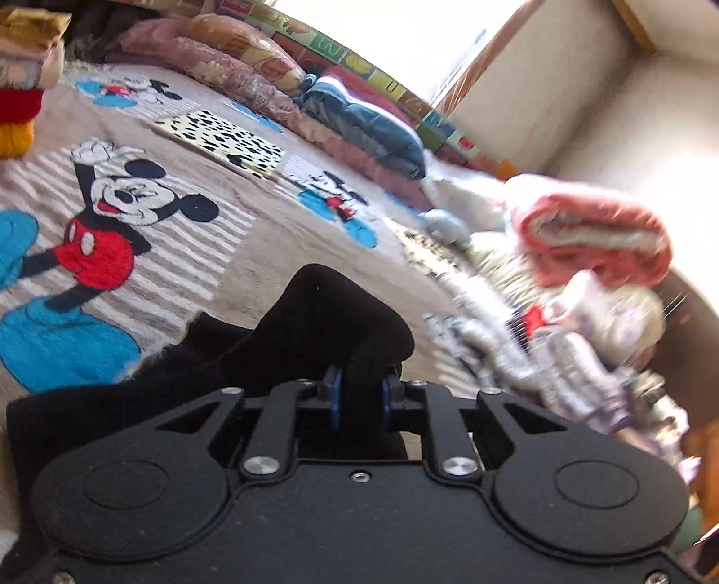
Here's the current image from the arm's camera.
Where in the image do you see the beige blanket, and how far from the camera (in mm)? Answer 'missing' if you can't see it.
(252, 252), 371 mm
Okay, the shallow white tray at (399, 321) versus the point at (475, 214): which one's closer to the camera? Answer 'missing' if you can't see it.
missing
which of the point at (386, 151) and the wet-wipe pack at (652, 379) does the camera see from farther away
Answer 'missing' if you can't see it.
missing
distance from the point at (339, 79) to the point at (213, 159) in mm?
~955 mm
